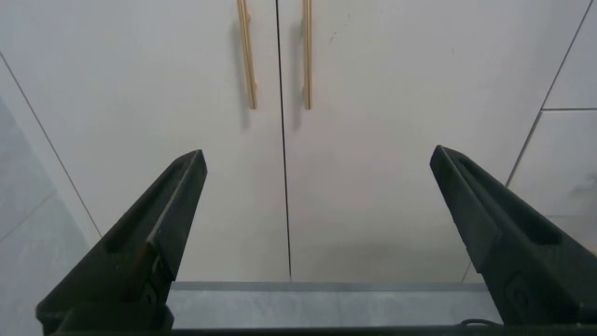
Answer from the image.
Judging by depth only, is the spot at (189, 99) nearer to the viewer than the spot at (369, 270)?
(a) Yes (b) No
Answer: a
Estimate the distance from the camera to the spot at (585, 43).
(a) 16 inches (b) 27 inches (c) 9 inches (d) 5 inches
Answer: a
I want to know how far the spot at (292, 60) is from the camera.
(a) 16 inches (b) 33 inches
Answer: a
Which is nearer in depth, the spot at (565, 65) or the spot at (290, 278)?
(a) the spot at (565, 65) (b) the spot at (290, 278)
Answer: a
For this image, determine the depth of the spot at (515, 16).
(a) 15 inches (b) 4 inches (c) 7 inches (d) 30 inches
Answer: a
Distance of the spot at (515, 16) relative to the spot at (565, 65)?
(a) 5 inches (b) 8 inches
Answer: a
